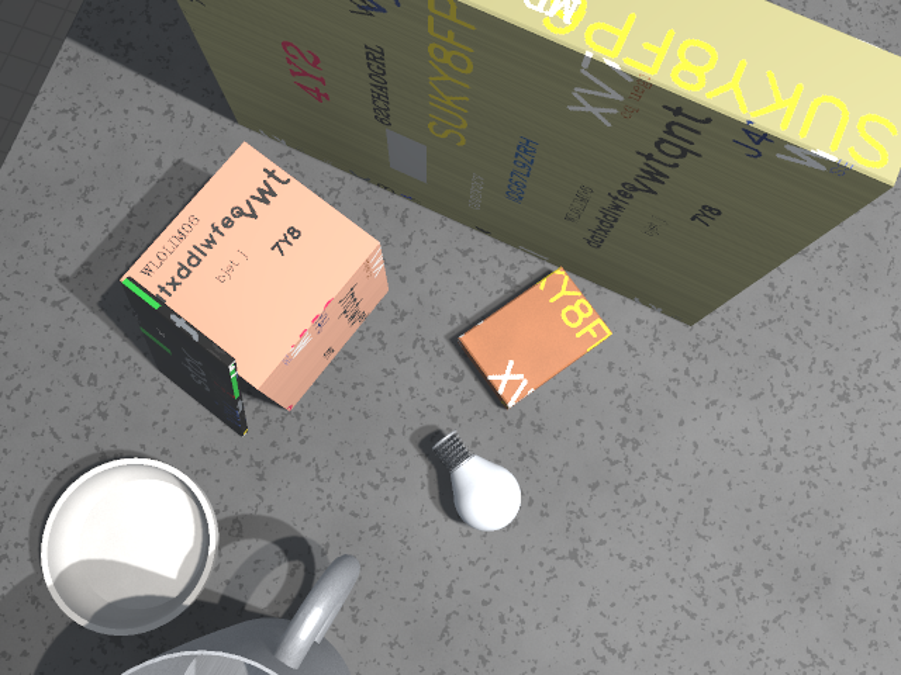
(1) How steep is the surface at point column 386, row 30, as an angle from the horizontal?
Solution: approximately 90 deg
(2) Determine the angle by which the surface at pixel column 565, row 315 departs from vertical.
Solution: approximately 90 deg
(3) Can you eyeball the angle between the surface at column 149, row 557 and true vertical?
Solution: approximately 90 deg
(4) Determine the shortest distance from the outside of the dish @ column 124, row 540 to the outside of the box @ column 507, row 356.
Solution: approximately 128 millimeters
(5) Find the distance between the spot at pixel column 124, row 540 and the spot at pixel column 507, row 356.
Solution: approximately 184 millimeters
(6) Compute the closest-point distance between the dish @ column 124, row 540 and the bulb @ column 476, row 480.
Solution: approximately 95 millimeters
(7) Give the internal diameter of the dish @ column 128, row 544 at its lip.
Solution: approximately 66 millimeters
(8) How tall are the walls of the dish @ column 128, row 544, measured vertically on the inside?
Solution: approximately 16 millimeters
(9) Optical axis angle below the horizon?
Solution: approximately 78 deg
